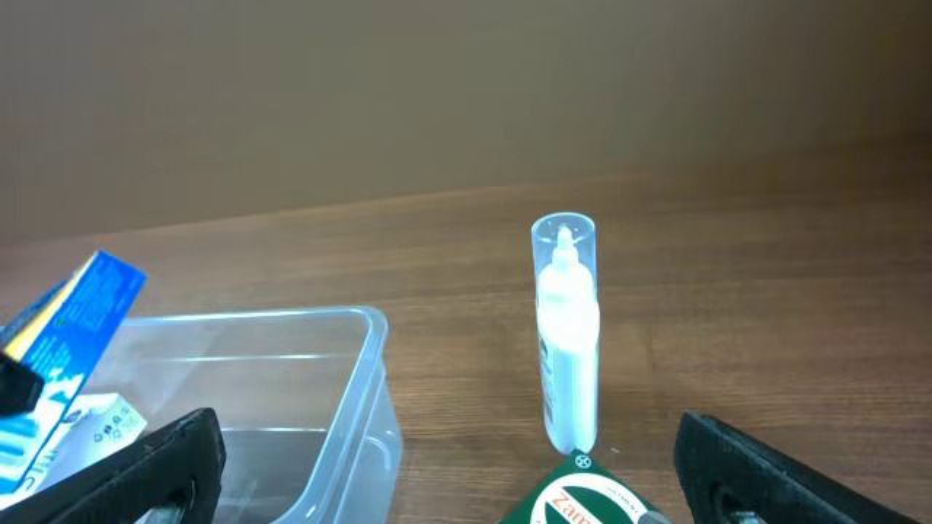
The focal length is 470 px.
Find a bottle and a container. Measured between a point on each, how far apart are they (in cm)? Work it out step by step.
Bottle: at (564, 230), depth ≈ 21.0 cm
Container: at (283, 368), depth ≈ 29.9 cm
Difference in the image plane ≈ 17.9 cm
Depth difference = 29.9 - 21.0 = 8.9 cm
Straight-line distance = √(difference in the image plane² + depth difference²) = √(17.9² + 8.9²) = 20.0 cm
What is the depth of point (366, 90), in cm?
55.5
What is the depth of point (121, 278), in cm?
21.8
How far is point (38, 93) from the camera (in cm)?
58.8
